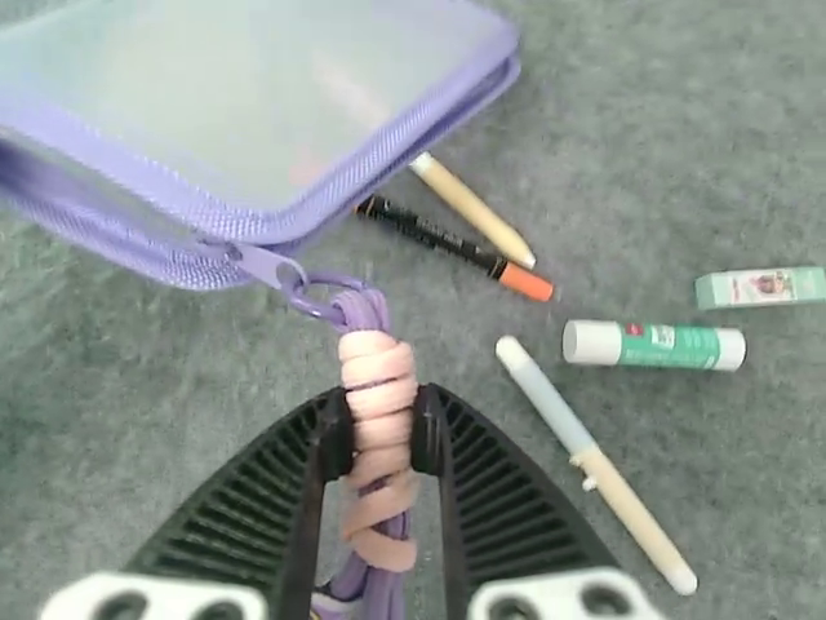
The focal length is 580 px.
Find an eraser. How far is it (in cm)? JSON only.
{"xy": [762, 286], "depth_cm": 27.4}
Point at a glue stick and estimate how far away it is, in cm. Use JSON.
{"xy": [652, 344], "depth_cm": 26.1}
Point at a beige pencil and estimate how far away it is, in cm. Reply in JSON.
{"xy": [471, 211], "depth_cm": 27.6}
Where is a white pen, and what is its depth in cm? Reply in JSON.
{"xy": [594, 457], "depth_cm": 26.0}
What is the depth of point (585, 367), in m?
0.278
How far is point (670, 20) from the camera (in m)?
0.306
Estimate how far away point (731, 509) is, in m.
0.274
